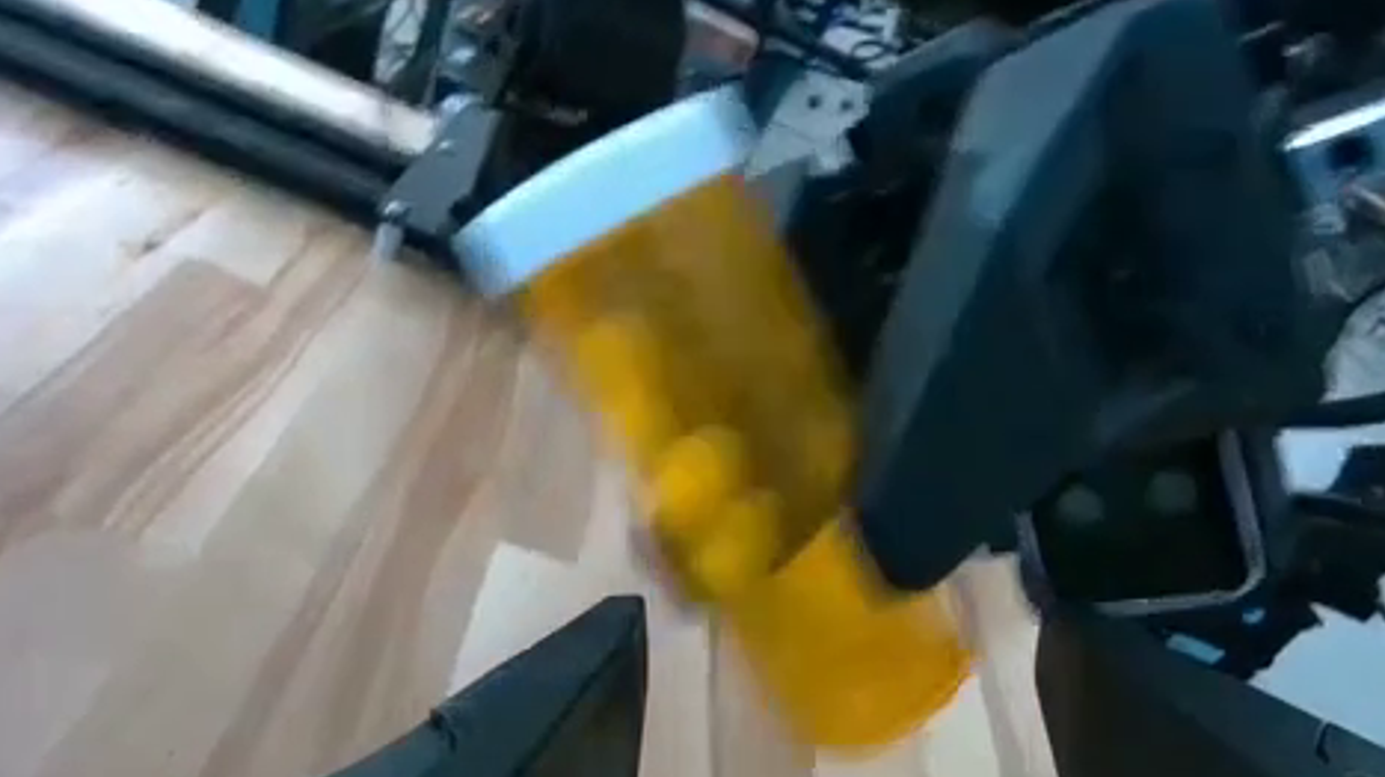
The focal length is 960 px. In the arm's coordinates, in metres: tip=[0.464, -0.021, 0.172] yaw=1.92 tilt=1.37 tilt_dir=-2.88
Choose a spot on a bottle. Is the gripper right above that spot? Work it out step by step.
Bottle: at (713, 443)
Spot straight below the gripper: (863, 647)
Error right in the image ≈ -0.027 m
Error up in the image ≈ -0.004 m
Image right, in the arm's axes = (cos(yaw), sin(yaw)) = (cos(1.92), sin(1.92)) = (-0.342, 0.940)
Image up, in the arm's axes = (-sin(yaw), cos(yaw)) = (-0.940, -0.342)
Move = error right · image right + error up · image up = -0.027 · (-0.342, 0.940) + (-0.004) · (-0.940, -0.342) = (0.013, -0.024) m
Goal = tip + move = (0.464, -0.021) + (0.013, -0.024) = (0.477, -0.045) m
Length of the move = √(0.013² + (-0.024)²) = 0.027 m
Lined up (within 0.02 m)? 0.027 ≥ 0.02, so no
